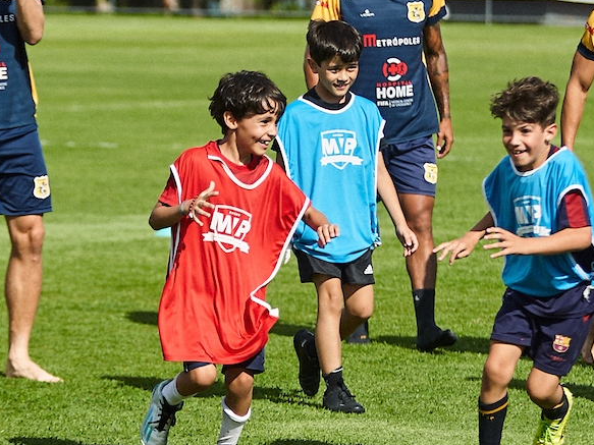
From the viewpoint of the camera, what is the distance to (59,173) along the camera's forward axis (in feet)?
102

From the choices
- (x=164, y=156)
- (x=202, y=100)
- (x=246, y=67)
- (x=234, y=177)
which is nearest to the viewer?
(x=234, y=177)

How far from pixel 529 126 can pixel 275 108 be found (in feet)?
3.05

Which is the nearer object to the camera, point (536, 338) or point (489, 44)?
point (536, 338)

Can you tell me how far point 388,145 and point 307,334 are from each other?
2858mm

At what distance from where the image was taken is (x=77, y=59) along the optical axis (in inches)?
2399

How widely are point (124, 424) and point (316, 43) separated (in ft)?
6.32

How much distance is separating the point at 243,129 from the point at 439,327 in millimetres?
6133

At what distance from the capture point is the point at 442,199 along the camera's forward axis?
89.3ft

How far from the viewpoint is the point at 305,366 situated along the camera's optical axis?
48.2 ft

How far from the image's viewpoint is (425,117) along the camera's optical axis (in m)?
17.6

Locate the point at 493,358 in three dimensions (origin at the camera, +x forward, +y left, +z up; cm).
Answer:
(1154, -73, -51)

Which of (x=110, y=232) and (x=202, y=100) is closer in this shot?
(x=110, y=232)

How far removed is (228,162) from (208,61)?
162 feet

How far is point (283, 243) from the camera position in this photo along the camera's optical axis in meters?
11.6

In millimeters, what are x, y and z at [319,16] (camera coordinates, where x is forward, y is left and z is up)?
(16894, -122, 1122)

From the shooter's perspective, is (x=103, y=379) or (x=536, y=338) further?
(x=103, y=379)

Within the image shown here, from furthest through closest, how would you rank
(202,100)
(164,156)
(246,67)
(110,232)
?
1. (246,67)
2. (202,100)
3. (164,156)
4. (110,232)

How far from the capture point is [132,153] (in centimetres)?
3409

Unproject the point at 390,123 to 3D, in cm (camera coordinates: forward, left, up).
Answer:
(1741, -53, 55)

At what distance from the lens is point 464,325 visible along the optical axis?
58.7ft

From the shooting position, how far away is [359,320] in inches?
587

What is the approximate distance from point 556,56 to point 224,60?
21.3 feet
